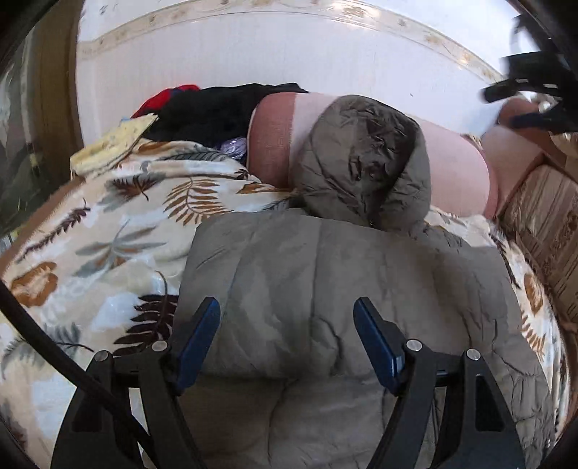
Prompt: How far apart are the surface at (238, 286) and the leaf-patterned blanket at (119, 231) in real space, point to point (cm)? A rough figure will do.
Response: 28 cm

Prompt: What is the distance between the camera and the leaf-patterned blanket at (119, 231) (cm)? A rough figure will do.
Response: 30 cm

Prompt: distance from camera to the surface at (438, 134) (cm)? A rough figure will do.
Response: 47 cm

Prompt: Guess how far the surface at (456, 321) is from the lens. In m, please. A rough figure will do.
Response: 0.17 m

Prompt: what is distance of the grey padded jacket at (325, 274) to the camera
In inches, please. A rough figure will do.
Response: 7 in

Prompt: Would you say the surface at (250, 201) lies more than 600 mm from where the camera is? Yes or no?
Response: no

